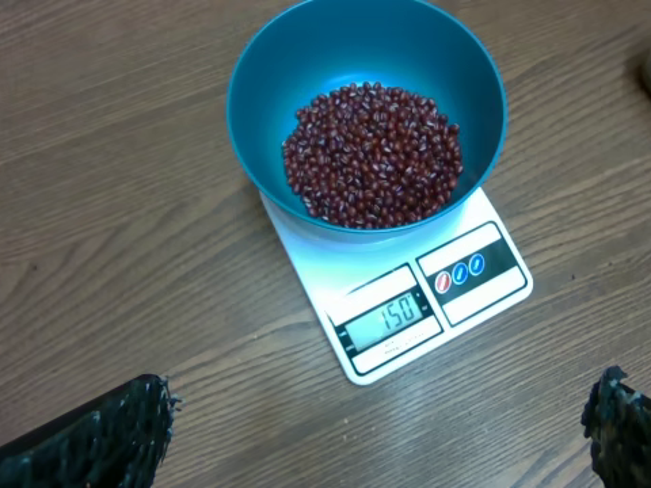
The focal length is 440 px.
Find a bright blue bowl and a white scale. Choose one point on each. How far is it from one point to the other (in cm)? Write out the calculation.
Bright blue bowl: pixel (366, 115), depth ≈ 31.8 cm
White scale: pixel (418, 301), depth ≈ 31.8 cm
Difference in the image plane ≈ 13.9 cm
Depth difference = 31.8 − 31.8 = 0.0 cm
Straight-line distance = √(difference in the image plane² + depth difference²) = √(13.9² + 0.0²) = 13.9 cm
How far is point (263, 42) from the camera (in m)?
0.279
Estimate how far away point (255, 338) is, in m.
0.323
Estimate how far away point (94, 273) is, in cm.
33.1
